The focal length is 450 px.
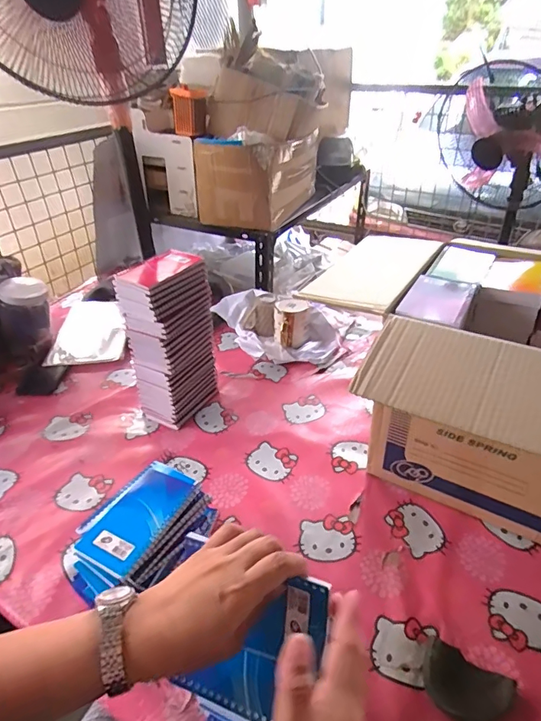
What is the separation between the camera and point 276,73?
4.198ft

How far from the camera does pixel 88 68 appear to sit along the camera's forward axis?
0.874m

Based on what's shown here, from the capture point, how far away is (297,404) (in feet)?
2.873

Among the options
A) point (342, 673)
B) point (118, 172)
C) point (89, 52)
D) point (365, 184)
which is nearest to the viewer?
point (342, 673)

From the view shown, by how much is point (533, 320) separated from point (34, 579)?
2.539 ft

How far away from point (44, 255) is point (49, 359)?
0.365 metres

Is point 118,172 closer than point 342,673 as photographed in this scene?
No

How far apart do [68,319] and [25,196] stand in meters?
0.319

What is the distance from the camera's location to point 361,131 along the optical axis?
5.861 ft

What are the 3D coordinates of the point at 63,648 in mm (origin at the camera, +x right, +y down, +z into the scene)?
(-144, 201, 313)

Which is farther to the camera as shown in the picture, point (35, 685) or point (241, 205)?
point (241, 205)

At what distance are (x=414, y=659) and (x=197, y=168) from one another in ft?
3.769

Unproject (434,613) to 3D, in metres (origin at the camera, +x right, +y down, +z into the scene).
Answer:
(0.201, 0.311, 0.551)

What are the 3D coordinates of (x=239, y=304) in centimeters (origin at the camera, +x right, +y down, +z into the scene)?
(-7.9, -14.0, 113.9)

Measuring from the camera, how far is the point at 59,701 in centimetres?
30.5

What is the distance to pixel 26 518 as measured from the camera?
0.678 meters

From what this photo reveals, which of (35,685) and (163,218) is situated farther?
(163,218)

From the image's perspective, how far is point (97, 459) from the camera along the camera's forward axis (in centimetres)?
77.5

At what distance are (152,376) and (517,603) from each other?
2.046 ft

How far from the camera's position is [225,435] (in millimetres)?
815

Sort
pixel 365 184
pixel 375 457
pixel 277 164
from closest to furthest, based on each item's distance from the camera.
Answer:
1. pixel 375 457
2. pixel 277 164
3. pixel 365 184

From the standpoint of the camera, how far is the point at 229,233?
48.93 inches

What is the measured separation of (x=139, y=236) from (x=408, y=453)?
109.5cm
